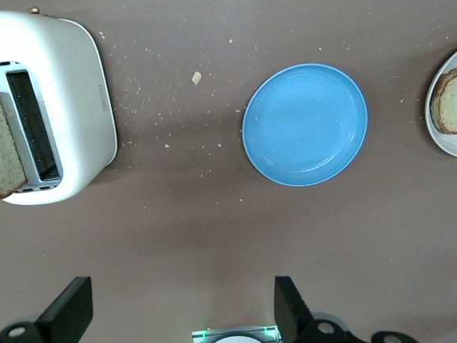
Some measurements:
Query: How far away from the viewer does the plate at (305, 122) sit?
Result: 0.505 m
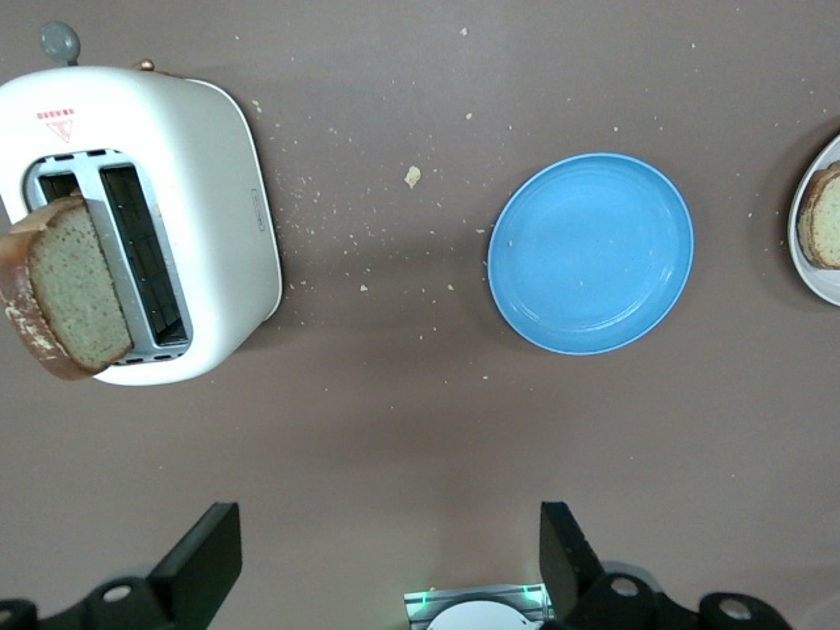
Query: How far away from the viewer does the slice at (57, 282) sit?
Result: 0.303 m
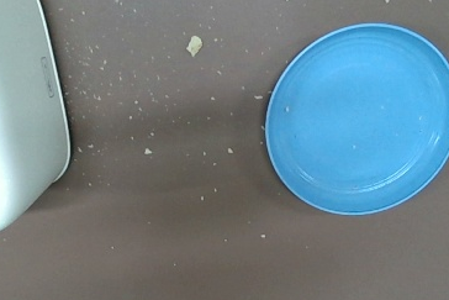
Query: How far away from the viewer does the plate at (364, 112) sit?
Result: 0.499 m
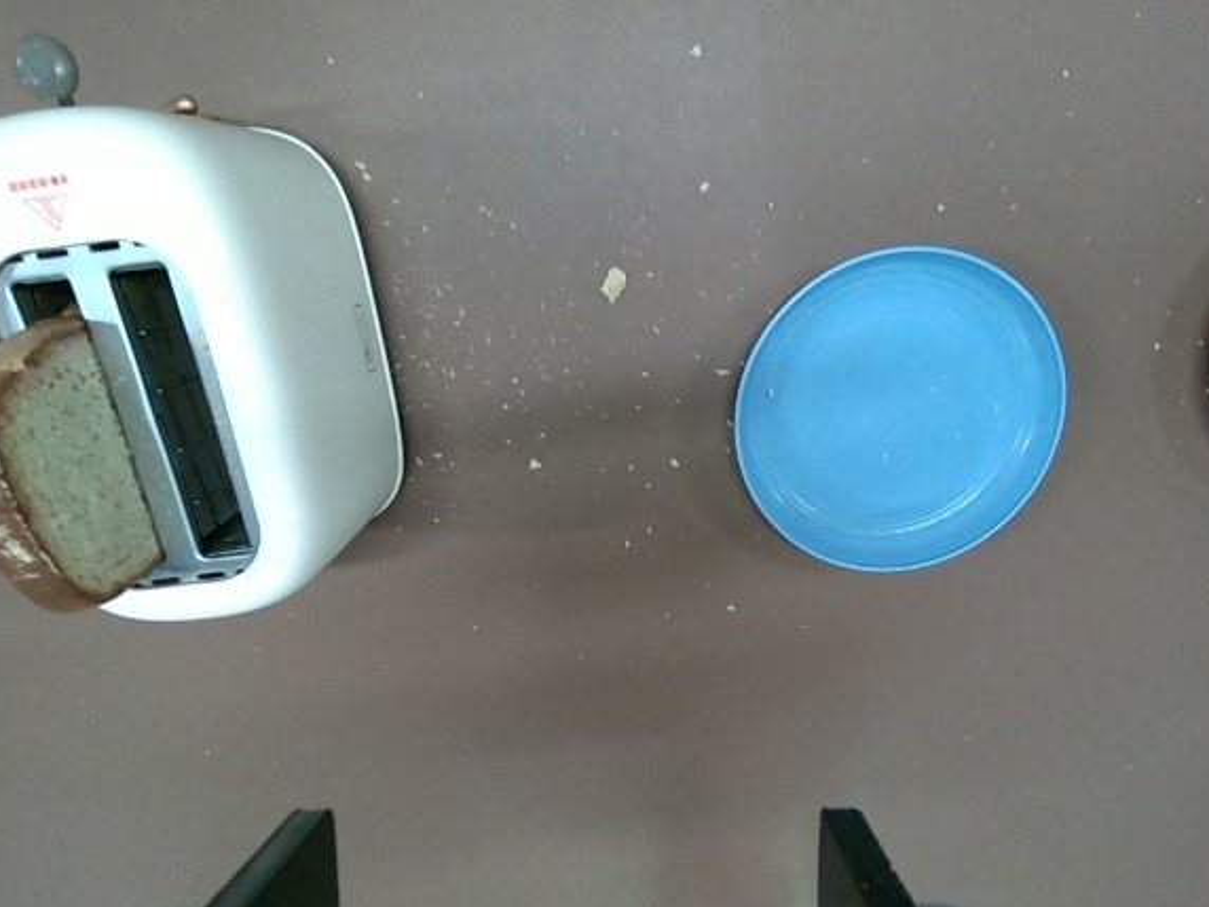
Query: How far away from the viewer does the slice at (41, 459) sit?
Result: 0.303 m
